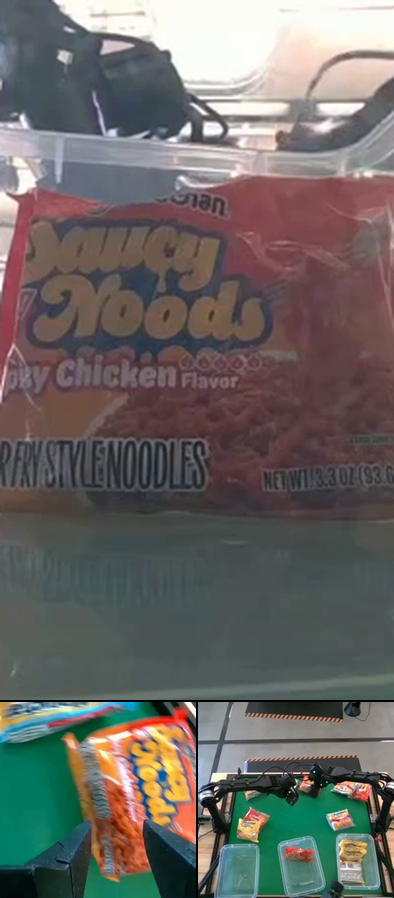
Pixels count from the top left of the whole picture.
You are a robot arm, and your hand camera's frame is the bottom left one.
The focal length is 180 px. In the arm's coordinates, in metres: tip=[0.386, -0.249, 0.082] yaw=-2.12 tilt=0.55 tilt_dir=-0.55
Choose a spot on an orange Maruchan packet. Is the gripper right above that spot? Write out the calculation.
Orange Maruchan packet: at (150, 784)
Where the gripper would land: (118, 830)
Error right in the picture ≈ 0.026 m
Error up in the picture ≈ 0.038 m
Picture right, in the arm's axes = (cos(yaw), sin(yaw)) = (cos(-2.12), sin(-2.12)) = (-0.522, -0.853)
Picture up, in the arm's axes = (-sin(yaw), cos(yaw)) = (0.853, -0.522)
Move = error right × picture right + error up × picture up = 0.026 × (-0.522, -0.853) + 0.038 × (0.853, -0.522) = (0.019, -0.042) m
Goal = tip + move = (0.386, -0.249) + (0.019, -0.042) = (0.405, -0.291) m
Distance to move = √(0.019² + (-0.042)²) = 0.046 m
Lined up (within 0.02 m)? 0.046 ≥ 0.02, so no
